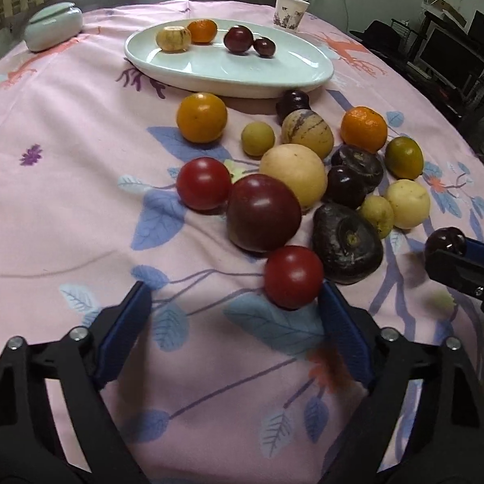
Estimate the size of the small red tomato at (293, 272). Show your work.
Physical size ~ 3.1 cm
Edge pixels: (289, 310), (296, 245)
Size in pixels = sqrt((296 - 289)**2 + (310 - 245)**2) = 65 px
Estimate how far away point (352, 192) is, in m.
0.15
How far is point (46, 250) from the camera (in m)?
0.12
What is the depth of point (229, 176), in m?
0.14
